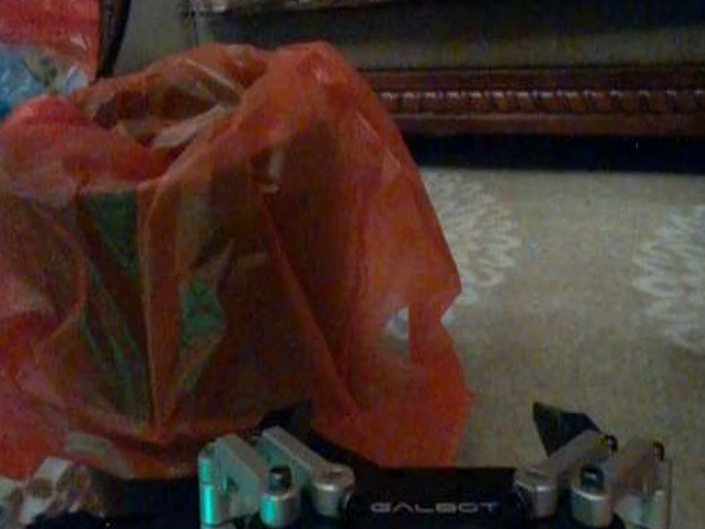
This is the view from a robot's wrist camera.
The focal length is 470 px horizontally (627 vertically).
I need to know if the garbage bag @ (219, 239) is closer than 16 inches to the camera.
Yes.

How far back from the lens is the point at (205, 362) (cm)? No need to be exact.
25 centimetres.

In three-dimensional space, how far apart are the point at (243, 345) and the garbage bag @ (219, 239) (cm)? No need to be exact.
5 centimetres.

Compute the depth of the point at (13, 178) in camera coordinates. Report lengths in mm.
262 millimetres.

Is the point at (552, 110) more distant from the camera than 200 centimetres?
No.

